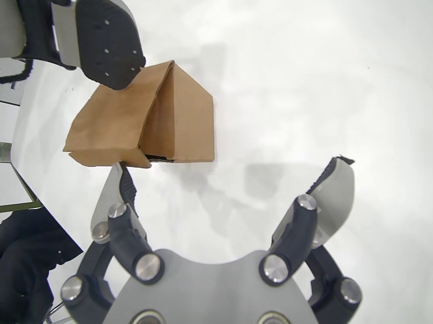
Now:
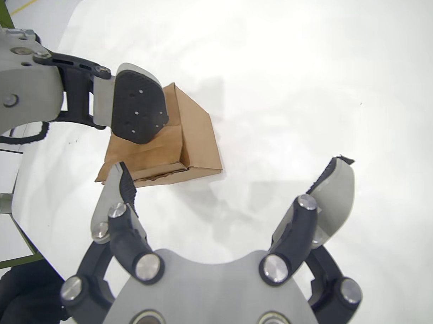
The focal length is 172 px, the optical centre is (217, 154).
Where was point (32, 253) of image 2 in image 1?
[31, 200]
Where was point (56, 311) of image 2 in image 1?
[54, 255]
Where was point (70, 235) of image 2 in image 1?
[65, 181]
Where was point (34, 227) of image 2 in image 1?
[31, 173]
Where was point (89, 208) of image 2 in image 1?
hidden
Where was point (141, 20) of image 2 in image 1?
out of view
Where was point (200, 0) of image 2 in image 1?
out of view
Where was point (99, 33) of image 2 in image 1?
out of view
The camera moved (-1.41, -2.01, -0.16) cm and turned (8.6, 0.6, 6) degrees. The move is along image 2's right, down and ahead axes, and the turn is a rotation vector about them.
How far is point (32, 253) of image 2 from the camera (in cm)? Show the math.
Match in image 1: (31, 200)
Lens distortion: too large to triangulate
Depth by eye: about 53.4 cm
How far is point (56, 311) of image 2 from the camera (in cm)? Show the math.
Match in image 1: (54, 255)
Lens distortion: too large to triangulate
Depth by eye: about 55.1 cm
